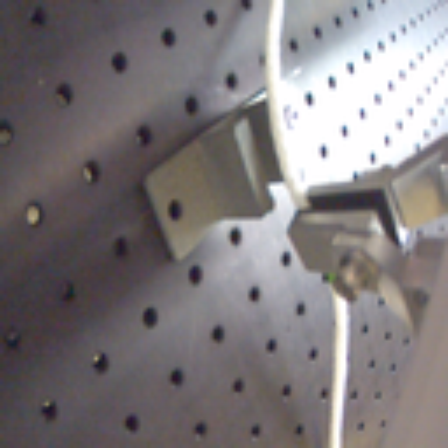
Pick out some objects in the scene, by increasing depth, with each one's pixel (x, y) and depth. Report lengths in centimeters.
- perforated metal panel: [110, 341], 13.3 cm
- white cable: [278, 124], 13.8 cm
- metal bracket: [222, 176], 14.6 cm

